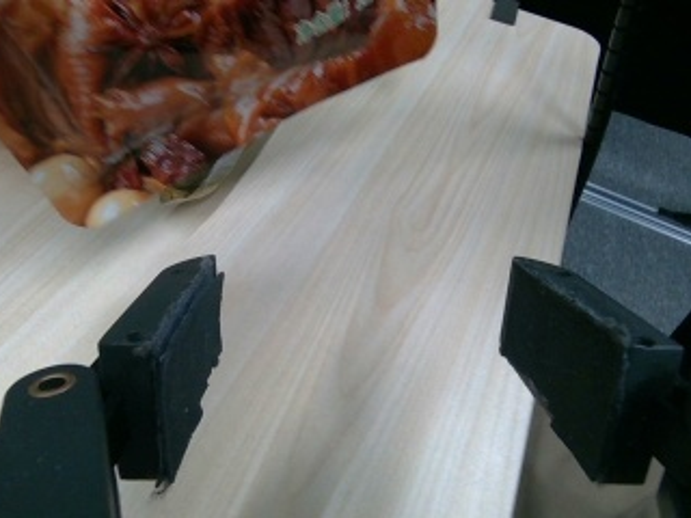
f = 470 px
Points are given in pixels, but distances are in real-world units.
straight-line distance pixel (374,385) to pixel (564,29):
380 millimeters
pixel (495,42) depth estimate:
375 millimeters
camera depth of pixel (666,214):
1301 millimeters
depth reading for pixel (307,320):
193 millimeters
pixel (564,29) z-depth:
410 millimeters
pixel (374,385) observed depth:
181 millimeters
foreground pick, pixel (545,372) vs pixel (424,152):
Pixel (545,372)
